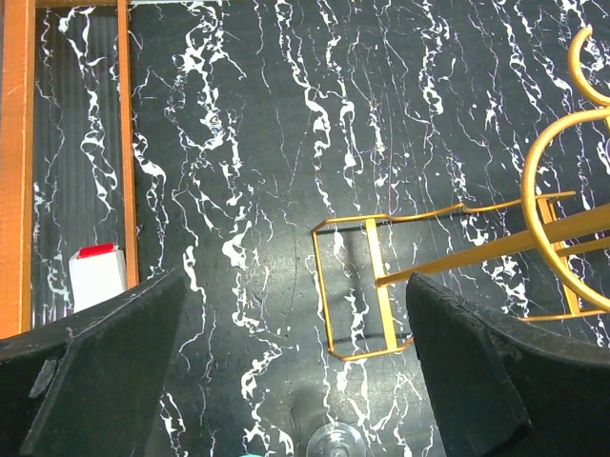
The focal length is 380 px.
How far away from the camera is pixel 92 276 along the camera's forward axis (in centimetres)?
39.0

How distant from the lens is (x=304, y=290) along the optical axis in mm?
442

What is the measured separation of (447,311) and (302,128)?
411mm

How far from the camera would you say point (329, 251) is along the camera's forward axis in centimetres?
45.6

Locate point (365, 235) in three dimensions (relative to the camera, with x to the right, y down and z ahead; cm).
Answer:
(8.4, 0.6, 46.7)

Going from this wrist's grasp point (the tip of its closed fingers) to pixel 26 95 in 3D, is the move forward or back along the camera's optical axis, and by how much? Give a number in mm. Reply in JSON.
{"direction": "forward", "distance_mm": 136}

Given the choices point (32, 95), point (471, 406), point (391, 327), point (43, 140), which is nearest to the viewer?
point (471, 406)

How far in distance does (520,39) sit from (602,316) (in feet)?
1.381

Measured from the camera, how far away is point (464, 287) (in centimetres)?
47.2

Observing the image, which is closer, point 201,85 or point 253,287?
point 253,287

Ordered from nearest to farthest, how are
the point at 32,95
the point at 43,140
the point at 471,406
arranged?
1. the point at 471,406
2. the point at 32,95
3. the point at 43,140

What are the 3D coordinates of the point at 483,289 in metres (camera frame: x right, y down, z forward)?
(0.237, 0.075, 0.475)

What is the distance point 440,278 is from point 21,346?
1.518 feet

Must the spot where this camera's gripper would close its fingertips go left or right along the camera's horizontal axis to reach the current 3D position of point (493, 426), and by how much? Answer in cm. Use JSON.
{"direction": "right", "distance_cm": 4.5}

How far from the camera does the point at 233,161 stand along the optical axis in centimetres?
46.1

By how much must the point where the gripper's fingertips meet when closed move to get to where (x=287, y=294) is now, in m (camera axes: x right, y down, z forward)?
(-0.011, 0.055, 0.289)

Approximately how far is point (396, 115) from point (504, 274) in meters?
0.255

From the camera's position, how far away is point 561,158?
0.534 meters

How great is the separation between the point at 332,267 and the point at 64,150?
343mm

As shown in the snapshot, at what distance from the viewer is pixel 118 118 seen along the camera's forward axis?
1.472ft

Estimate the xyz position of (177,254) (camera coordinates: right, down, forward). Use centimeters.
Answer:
(-13.8, 2.7, 42.9)

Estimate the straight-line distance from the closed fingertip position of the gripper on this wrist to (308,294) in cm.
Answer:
29.8

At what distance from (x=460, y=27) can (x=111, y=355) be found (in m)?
0.644

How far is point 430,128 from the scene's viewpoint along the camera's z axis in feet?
1.679

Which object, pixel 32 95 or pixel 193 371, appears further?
pixel 193 371

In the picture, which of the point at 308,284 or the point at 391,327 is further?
the point at 308,284

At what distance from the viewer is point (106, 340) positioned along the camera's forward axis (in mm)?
89
